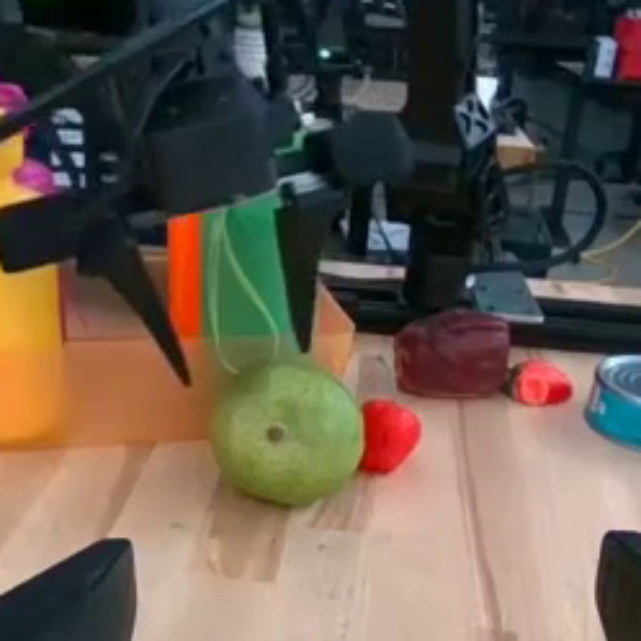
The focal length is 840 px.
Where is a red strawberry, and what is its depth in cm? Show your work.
Location: (390, 418)
Endpoints: (390, 470), (393, 403)
Span in pixels = √((393 - 390)² + (470 - 403)²) = 67 px
Physical span ≈ 3.8 cm
Distance = focal length × physical span / span in pixels = 840 × 3.8 / 67 = 47.6 cm
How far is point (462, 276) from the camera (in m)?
0.650
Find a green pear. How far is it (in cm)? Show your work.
Location: (287, 423)
Endpoints: (209, 433), (361, 433)
Span in pixels = 361 - 209 = 152 px
Physical span ≈ 7.7 cm
Distance = focal length × physical span / span in pixels = 840 × 7.7 / 152 = 42.6 cm
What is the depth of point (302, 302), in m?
0.408
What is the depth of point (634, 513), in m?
0.464
